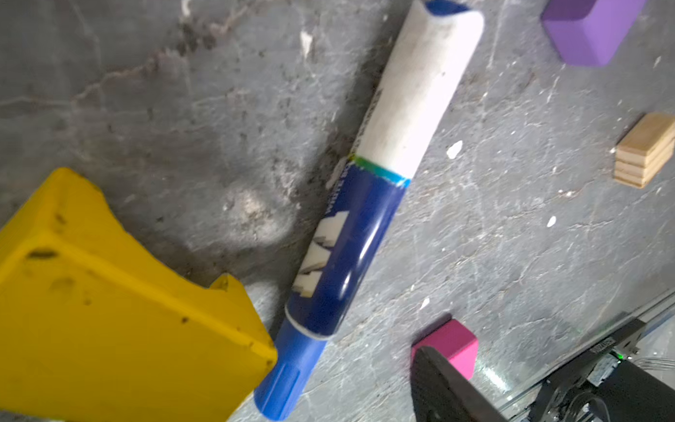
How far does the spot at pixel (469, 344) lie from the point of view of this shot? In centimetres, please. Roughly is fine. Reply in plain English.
Its depth is about 18 cm.
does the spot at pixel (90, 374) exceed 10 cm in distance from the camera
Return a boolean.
false
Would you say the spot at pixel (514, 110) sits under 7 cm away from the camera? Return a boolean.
false
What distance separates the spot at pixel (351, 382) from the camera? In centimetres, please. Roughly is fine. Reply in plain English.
Maybe 16 cm.
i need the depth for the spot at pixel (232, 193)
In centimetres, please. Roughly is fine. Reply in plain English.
The camera is 9 cm from the spot at pixel (232, 193).
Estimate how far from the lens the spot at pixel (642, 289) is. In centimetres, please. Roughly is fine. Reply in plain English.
About 41 cm from the camera.
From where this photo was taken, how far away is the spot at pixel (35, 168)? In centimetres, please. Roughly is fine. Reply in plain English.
6 cm, roughly.
